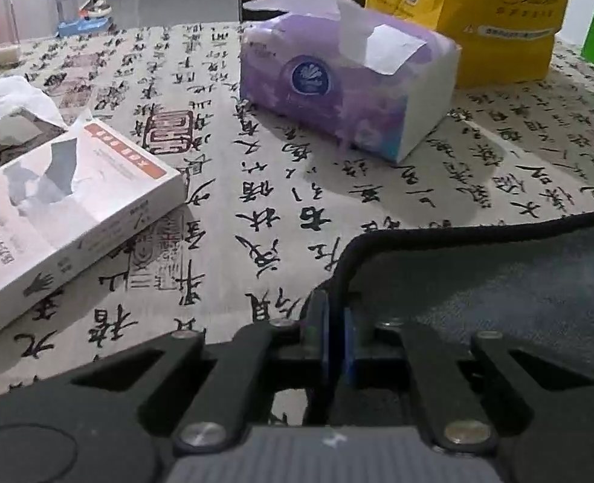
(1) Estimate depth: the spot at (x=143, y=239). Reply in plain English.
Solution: The depth is 22.8 centimetres.
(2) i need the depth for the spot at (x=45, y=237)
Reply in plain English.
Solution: The depth is 19.4 centimetres.
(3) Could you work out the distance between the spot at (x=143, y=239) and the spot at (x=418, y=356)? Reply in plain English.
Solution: Best guess: 17.9 centimetres.
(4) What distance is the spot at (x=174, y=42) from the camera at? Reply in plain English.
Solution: 41.9 centimetres or so.
